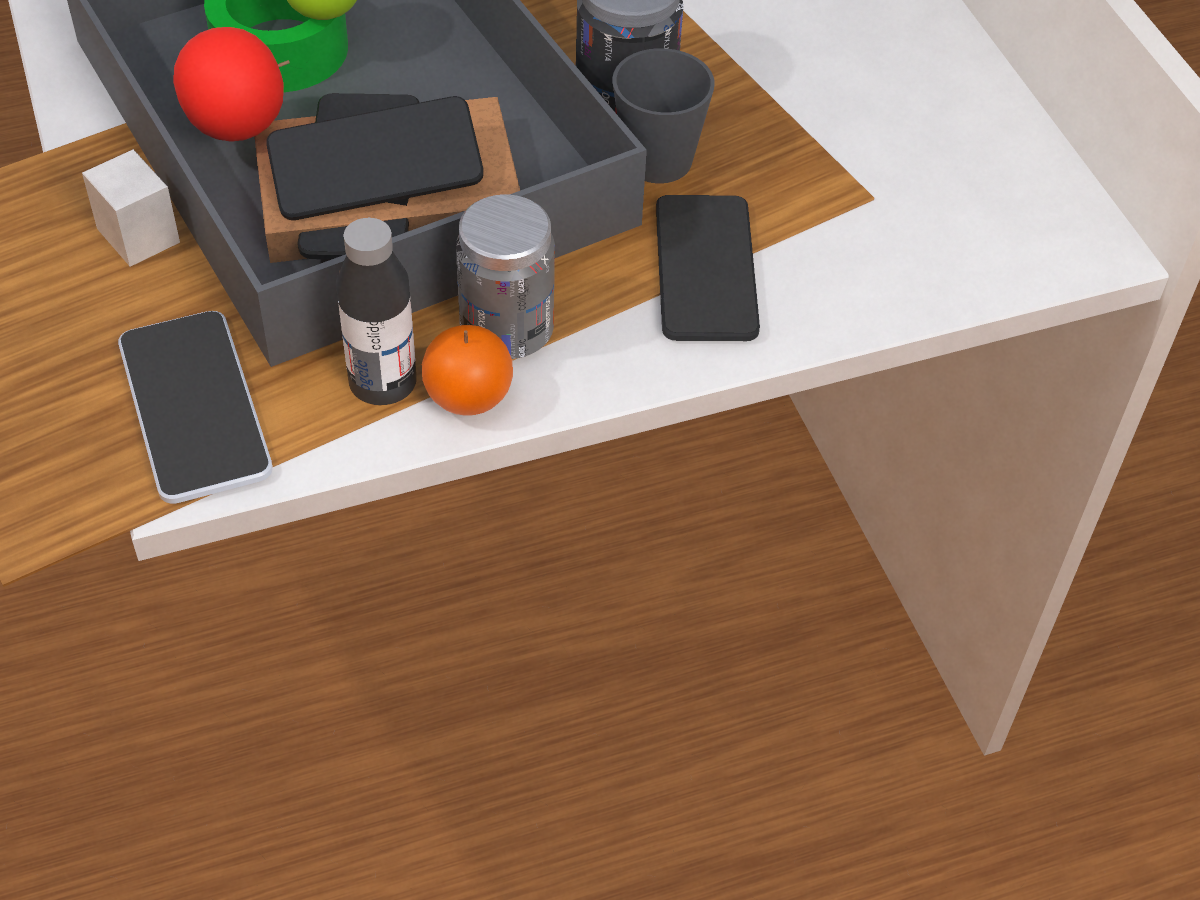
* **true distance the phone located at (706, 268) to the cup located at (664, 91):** 0.16m.
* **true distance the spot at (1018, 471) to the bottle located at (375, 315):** 0.73m.
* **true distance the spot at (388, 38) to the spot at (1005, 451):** 0.68m.
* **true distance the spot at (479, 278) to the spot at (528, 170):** 0.21m.
